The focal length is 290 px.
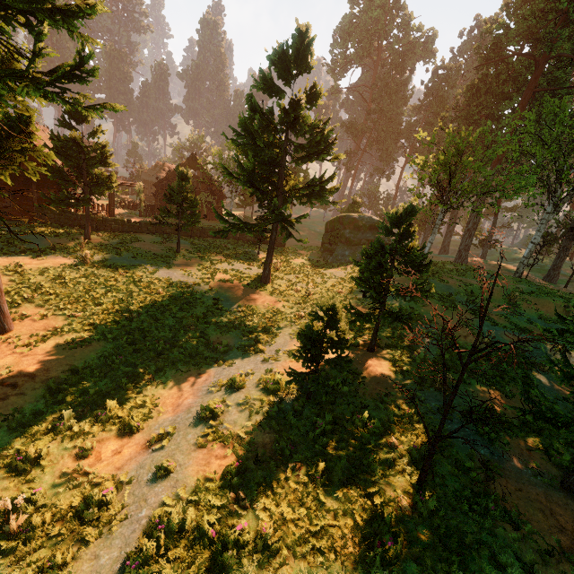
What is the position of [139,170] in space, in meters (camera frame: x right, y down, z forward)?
(-26.70, -21.02, 51.94)

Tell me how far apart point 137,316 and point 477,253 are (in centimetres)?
5885

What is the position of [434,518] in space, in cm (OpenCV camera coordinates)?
(305, 480, 594)

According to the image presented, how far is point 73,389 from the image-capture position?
9414mm

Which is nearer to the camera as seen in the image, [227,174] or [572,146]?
[227,174]

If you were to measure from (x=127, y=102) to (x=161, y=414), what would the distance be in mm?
96510

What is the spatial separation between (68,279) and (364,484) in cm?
1652

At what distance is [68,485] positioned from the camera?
654 centimetres

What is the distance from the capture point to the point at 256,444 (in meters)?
7.52

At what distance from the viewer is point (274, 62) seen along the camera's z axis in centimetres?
1525

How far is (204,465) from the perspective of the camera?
272 inches

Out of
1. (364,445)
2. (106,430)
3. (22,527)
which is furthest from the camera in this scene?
(106,430)

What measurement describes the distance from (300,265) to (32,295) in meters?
18.2

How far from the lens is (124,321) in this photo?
13.4 metres

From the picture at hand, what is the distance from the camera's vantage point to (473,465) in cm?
734

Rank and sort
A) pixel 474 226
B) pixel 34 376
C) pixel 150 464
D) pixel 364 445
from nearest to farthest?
pixel 150 464, pixel 364 445, pixel 34 376, pixel 474 226

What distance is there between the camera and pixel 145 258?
19.6 metres

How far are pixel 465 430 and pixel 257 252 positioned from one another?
21.5 meters

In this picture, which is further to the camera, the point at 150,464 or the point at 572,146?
the point at 572,146

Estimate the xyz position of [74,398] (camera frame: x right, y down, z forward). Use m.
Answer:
(-6.76, 3.56, 9.15)

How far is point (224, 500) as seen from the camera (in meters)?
6.05

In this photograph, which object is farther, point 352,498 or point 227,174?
point 227,174

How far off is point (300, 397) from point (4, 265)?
54.5 feet
